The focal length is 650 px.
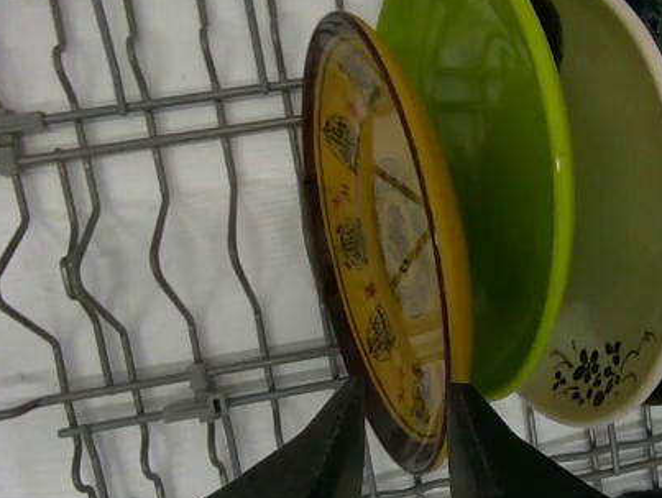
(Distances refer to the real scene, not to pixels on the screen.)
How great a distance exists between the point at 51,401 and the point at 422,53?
214 mm

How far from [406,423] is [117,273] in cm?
15.0

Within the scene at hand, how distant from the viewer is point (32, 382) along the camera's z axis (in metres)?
0.293

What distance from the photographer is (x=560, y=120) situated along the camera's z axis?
0.481 ft

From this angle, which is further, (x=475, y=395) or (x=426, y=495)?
(x=426, y=495)

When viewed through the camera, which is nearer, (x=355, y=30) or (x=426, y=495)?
(x=355, y=30)

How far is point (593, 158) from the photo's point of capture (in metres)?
0.179

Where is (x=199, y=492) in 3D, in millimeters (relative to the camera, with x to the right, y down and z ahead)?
(-59, 110, 292)

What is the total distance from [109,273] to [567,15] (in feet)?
0.690

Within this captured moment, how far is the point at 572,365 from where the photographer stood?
219 mm

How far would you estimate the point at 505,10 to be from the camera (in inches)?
6.28

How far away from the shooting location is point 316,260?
10.63 inches

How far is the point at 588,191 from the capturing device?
18.5 cm

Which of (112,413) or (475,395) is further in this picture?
(112,413)

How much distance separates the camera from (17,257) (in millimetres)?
291

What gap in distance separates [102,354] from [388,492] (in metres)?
0.141

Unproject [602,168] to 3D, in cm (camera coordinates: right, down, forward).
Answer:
(7.7, -2.3, 17.7)
